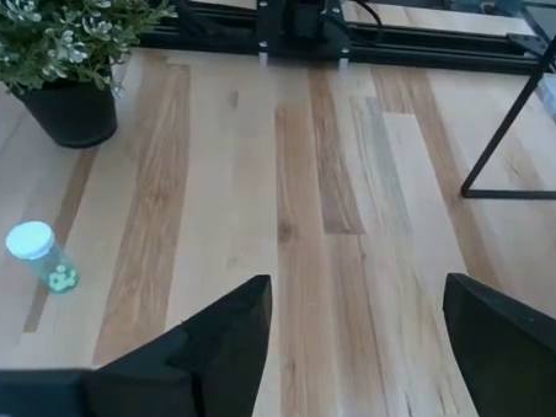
Lateral offset direction of the white cap at pixel column 31, row 235 relative to the TCP: left or right?
Answer:
Left.
Is the potted plant beyond where the jaws end up after a 10 centimetres advance along their pointing direction?
Answer:
Yes.
Suppose you drive the end effector forward by 34 centimetres. Would you still come up short of the white cap at pixel column 31, row 235?
Answer:
No.
